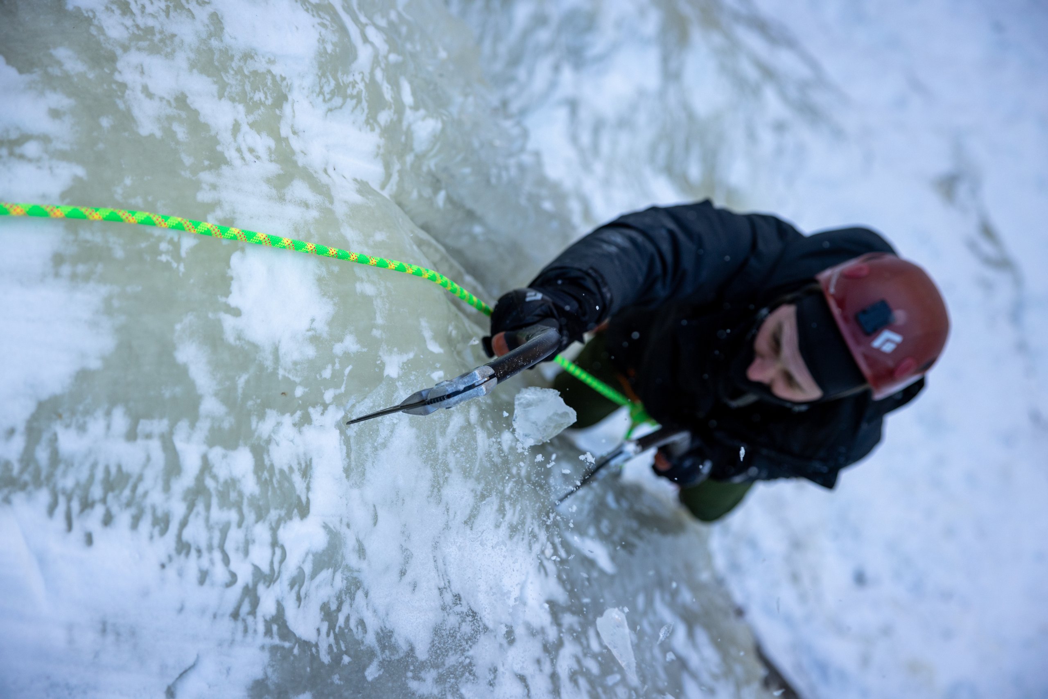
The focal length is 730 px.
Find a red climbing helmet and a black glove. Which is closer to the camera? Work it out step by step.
Red climbing helmet: pixel (887, 318), depth ≈ 120.3 cm
Black glove: pixel (537, 314), depth ≈ 102.9 cm
Depths: 102.9 < 120.3
Closer to the camera: black glove
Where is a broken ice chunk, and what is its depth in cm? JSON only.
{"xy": [618, 639], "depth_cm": 113.6}
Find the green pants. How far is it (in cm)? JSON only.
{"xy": [601, 408], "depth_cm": 170.3}
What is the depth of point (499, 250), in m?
1.53
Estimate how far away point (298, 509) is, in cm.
90.3
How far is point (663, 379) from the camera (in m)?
1.52
